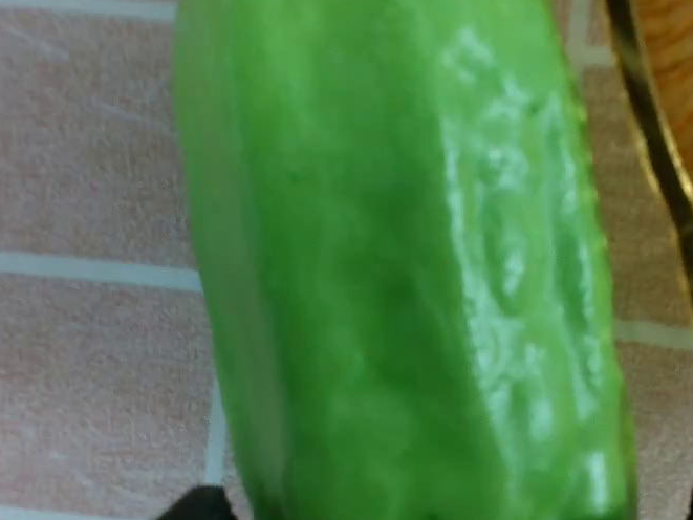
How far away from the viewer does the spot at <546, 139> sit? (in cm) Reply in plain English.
Seen from the camera, the spot at <546, 139> lies at a depth of 9.9 cm.
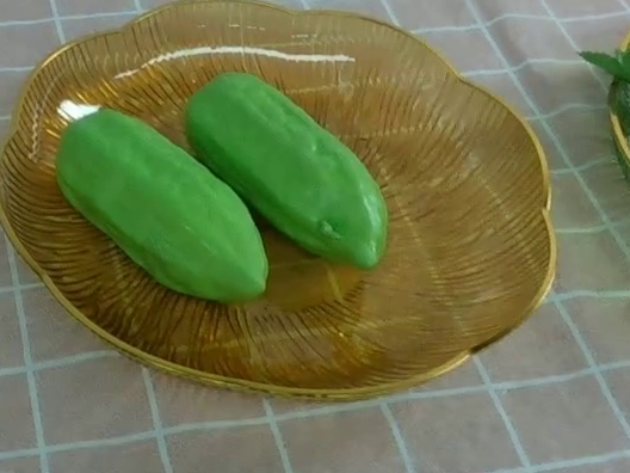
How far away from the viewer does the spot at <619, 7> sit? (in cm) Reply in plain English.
Seen from the camera, the spot at <619, 7> lies at a depth of 68.4 cm.
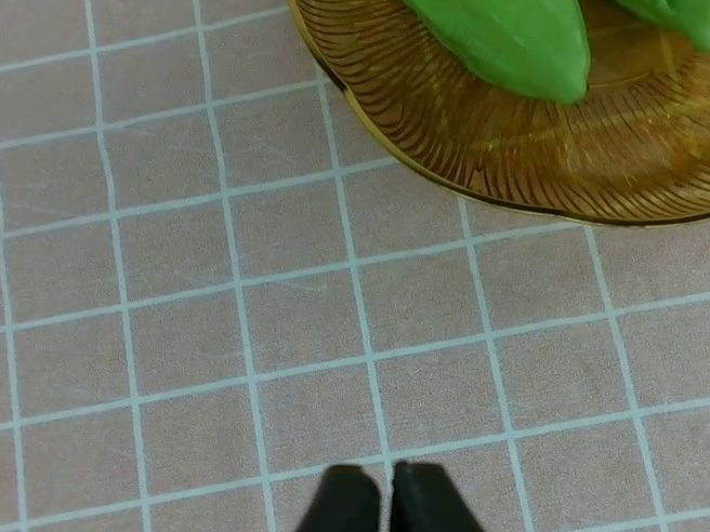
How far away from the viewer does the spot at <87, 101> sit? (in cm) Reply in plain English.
Seen from the camera, the spot at <87, 101> lies at a depth of 42.1 cm.
